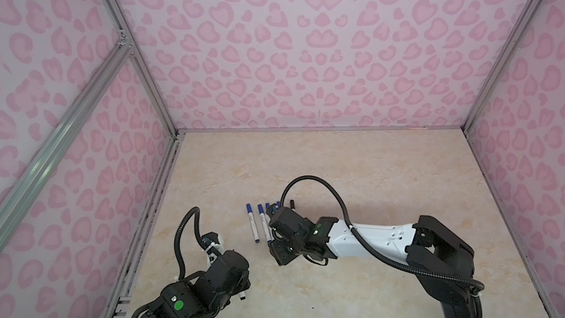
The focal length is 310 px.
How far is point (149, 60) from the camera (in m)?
1.019
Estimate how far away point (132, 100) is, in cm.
100.9
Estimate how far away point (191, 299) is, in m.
0.535
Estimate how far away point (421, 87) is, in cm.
112.9
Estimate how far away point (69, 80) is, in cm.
73.8
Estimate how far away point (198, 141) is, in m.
1.206
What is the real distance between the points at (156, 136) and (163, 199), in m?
0.263
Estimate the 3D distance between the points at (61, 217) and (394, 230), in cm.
75.0
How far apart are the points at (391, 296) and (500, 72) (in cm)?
81.4
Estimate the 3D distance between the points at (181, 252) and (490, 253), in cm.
85.2
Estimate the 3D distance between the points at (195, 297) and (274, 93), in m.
0.772
